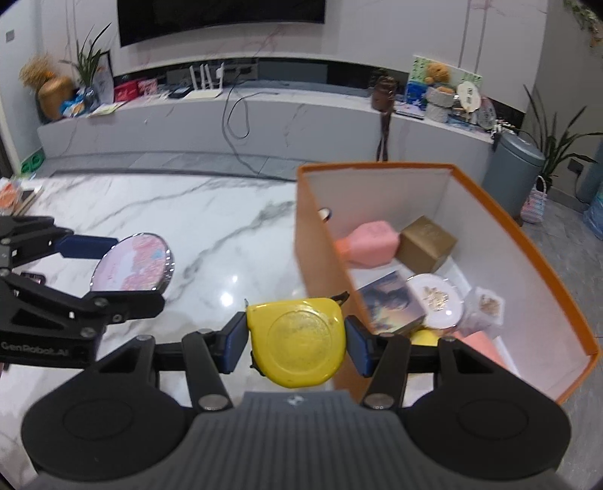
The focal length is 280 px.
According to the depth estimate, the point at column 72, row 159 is 148 centimeters from the camera.
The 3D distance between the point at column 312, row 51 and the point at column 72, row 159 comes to 178 centimeters.
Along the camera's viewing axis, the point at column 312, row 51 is 114 centimeters out.
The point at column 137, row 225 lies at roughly 40 centimeters from the camera.
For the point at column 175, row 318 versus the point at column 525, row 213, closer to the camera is the point at column 175, row 318.
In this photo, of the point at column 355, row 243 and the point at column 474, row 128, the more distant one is the point at column 474, row 128.
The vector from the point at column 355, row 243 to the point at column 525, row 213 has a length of 135 centimeters.
